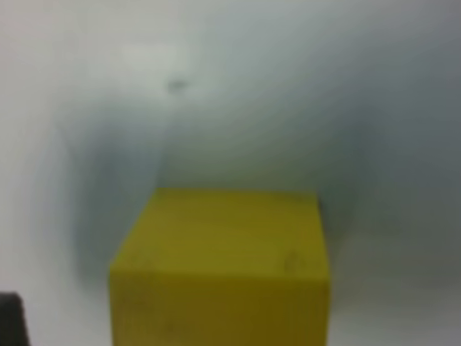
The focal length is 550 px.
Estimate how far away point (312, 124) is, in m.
0.14
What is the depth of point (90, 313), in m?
0.16
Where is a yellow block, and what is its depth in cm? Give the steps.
Position in the image: (219, 278)
Opposite edges: (110, 290), (328, 290)
Span in the image = 328 − 110 = 218 px
Real span ≈ 4.0 cm
Depth = focal length × real span / span in the image = 550 × 4.0 / 218 = 10.1 cm
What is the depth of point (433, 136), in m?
0.14
